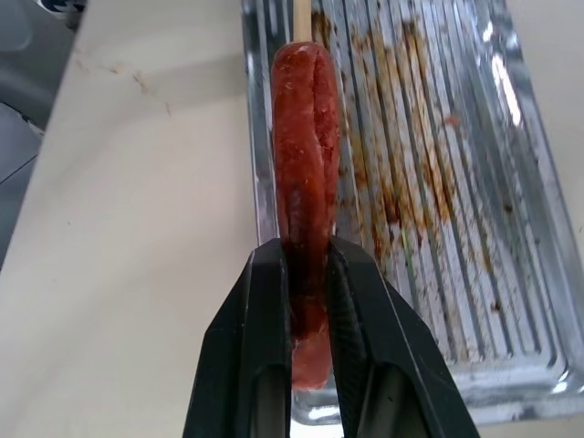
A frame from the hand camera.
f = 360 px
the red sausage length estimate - 9 cm.
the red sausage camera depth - 9 cm.
